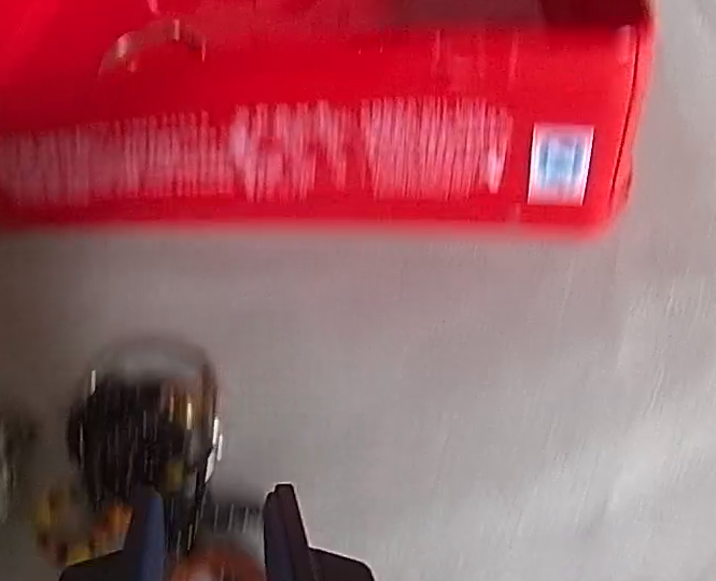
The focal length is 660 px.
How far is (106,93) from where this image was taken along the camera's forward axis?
0.150m

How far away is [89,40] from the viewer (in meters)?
0.267

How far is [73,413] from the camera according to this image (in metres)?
0.167

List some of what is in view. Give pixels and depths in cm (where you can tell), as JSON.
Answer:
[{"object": "red box", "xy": [267, 164], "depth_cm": 17.0}, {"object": "clear bangle", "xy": [153, 44]}]

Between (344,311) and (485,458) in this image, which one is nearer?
(485,458)

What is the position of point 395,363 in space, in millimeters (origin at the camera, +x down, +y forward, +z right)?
(18, 168, 10)

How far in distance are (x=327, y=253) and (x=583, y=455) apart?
89 mm

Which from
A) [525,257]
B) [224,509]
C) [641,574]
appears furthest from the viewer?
[525,257]

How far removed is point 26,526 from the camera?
0.158 metres

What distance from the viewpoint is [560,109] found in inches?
5.54

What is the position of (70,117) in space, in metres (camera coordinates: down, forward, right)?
(-0.047, 0.160, -0.074)

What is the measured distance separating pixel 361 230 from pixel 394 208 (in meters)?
0.015

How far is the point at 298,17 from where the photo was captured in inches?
9.73

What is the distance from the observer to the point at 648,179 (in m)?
0.183

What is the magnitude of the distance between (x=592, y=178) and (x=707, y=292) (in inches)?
1.81

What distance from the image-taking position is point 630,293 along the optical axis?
167 mm

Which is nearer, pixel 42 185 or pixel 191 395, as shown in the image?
pixel 191 395
